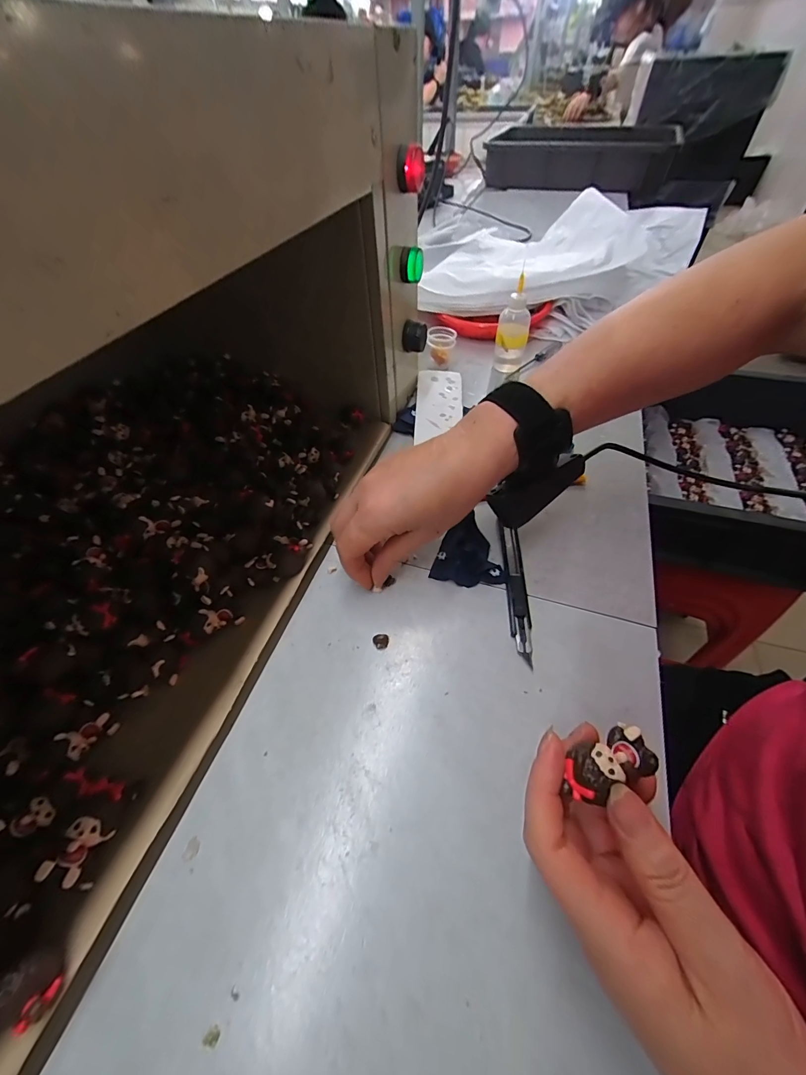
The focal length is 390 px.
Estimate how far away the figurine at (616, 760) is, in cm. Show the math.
Edges: (561, 792), (645, 742)
Physical size ≈ 4.5 cm
Size in pixels = √((645 - 561)² + (792 - 742)²) = 98 px
Distance from the camera = focal length · physical size / size in pixels = 390 · 4.5 / 98 = 17.9 cm
